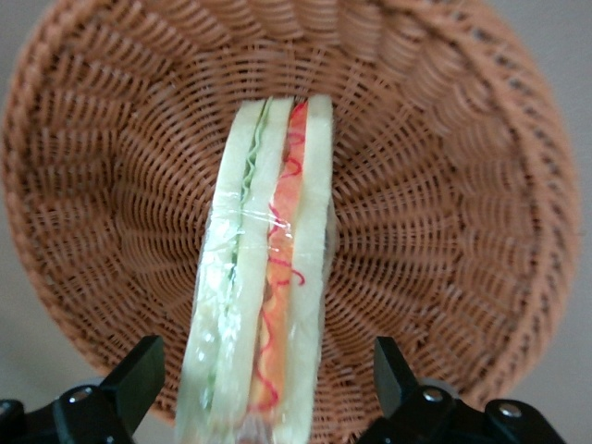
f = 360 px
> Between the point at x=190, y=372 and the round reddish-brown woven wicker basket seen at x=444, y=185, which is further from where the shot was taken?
the round reddish-brown woven wicker basket seen at x=444, y=185
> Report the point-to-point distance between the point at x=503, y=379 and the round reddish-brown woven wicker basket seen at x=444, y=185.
10.5 cm
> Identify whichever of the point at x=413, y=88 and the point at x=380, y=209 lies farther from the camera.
the point at x=380, y=209
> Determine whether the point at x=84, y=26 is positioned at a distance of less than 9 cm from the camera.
no
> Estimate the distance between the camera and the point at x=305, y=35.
17.8 cm
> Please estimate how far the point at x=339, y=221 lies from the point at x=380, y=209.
2.5 cm
